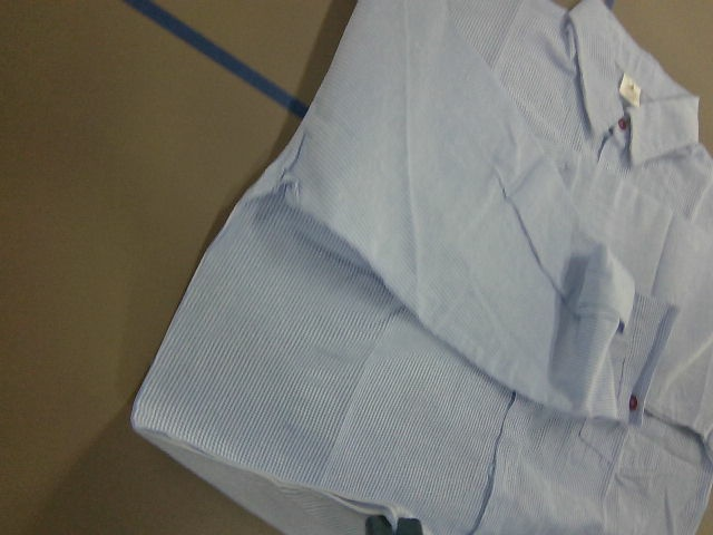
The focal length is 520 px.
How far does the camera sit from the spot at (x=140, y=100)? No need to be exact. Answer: approximately 304 mm
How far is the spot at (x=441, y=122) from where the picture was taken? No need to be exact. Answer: approximately 385 mm
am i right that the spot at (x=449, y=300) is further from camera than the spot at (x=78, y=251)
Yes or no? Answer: yes
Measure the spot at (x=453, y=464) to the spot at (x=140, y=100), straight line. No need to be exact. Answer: approximately 330 mm
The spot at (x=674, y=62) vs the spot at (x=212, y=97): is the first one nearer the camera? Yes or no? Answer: no
